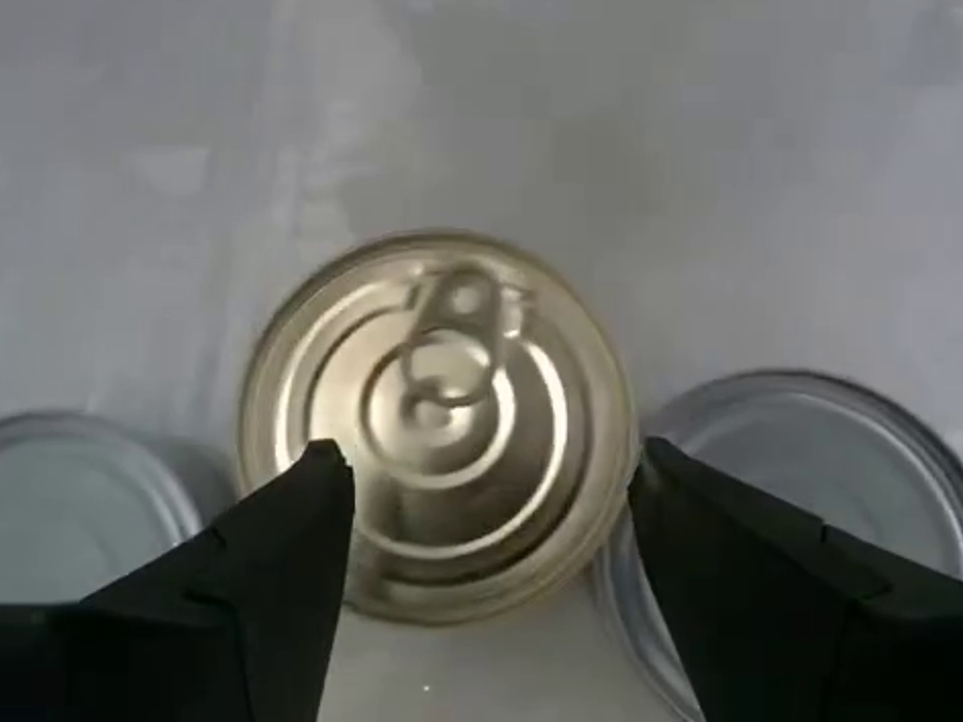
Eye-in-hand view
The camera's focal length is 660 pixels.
<question>How far ahead of the fingertips is the gold-topped tin seen at x=439, y=421, measured along the gripper's pointing direction?
A. 4.0 cm B. 2.7 cm</question>
<answer>A</answer>
<question>How much left-right adjustment before the fingers are lined up with the gold-topped tin seen at x=439, y=421?</question>
<answer>0.8 cm left</answer>
